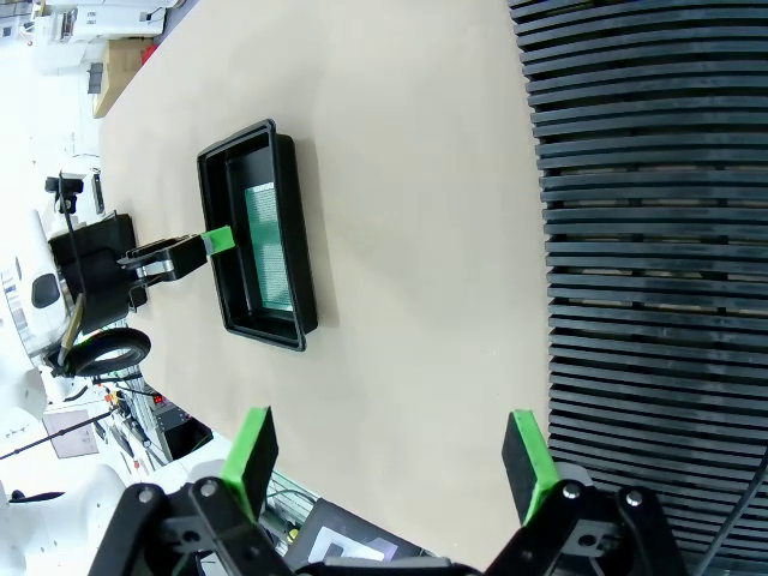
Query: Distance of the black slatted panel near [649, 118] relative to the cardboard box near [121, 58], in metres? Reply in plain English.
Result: In the real scene, the cardboard box near [121, 58] and the black slatted panel near [649, 118] are separated by 3.037 m, point to point.
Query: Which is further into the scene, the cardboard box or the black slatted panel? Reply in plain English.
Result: Of the pair the cardboard box and the black slatted panel, the one farther out is the cardboard box.
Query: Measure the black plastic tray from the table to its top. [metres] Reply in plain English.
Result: As it sits, the black plastic tray is 0.031 m tall.
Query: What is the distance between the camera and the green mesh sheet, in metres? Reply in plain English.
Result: In this image, the depth of the green mesh sheet is roughly 0.383 m.
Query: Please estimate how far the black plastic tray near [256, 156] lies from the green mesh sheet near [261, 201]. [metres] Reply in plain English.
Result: From the black plastic tray near [256, 156] to the green mesh sheet near [261, 201] it is 0.042 m.
